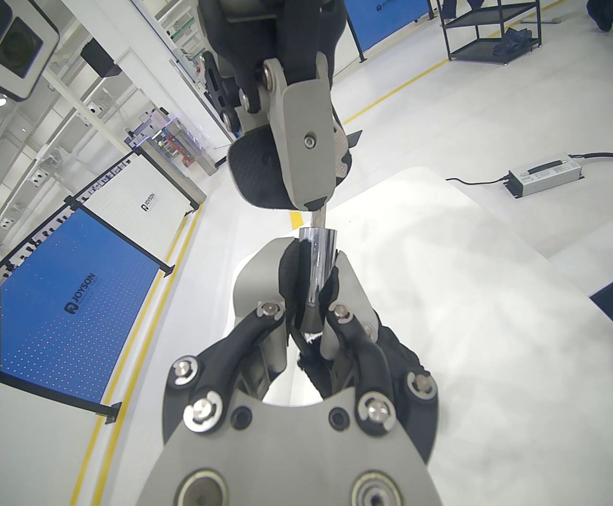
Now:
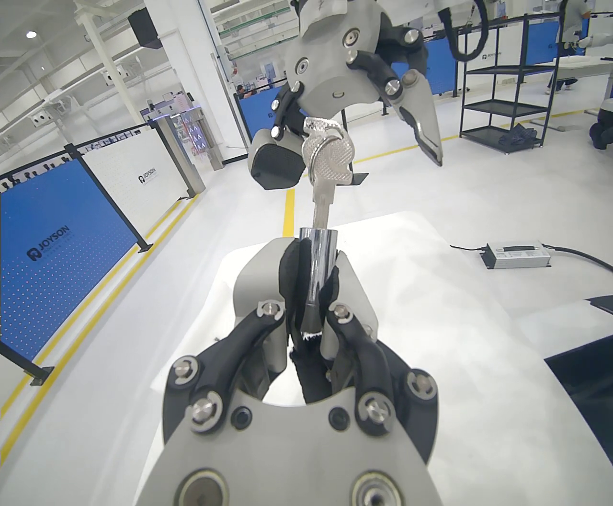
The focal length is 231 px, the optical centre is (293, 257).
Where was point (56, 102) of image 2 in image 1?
[47, 157]
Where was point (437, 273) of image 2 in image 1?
[459, 232]
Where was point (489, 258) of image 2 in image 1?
[514, 186]
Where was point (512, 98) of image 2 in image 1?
[495, 3]
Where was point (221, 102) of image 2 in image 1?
[194, 106]
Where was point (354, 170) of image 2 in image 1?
[347, 134]
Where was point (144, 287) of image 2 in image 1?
[178, 308]
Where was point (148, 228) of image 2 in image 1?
[165, 251]
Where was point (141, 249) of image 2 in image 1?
[165, 273]
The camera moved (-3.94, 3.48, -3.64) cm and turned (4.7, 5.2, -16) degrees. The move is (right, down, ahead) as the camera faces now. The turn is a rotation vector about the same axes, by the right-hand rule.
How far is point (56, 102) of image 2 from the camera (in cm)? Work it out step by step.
Match in image 1: (47, 157)
Lens distortion: too large to triangulate
Depth ≈ 383.4 cm
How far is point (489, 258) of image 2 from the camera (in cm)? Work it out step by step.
Match in image 1: (514, 186)
Lens distortion: too large to triangulate
Depth ≈ 116.8 cm
